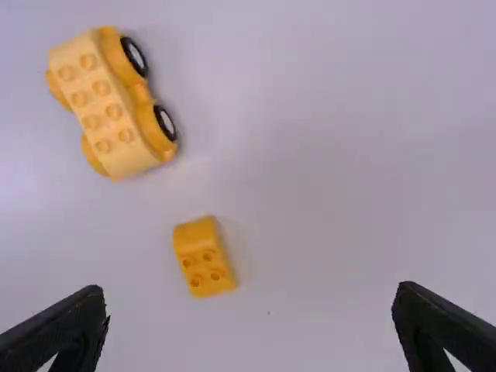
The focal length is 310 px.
Input: Which way, and how far, should the hand shift sideways to be centered on the block @ (198, 246)? Roughly is fine.
Output: left by 0.04 m
Input: What's the sideways correction so the jaws line up with the studded yellow car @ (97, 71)? Roughly is fine.
Output: left by 0.09 m
Input: Operator here: in the gripper camera, should I jog up or down to aim at the studded yellow car?
Output: up
Input: Along the gripper's pointing direction, how far is the fingertip plane from the block @ (198, 246)? Roughly is fine.
Output: 0.11 m
Input: How much approach distance remains between the fingertips and the studded yellow car? Roughly is fine.
Output: 0.12 m
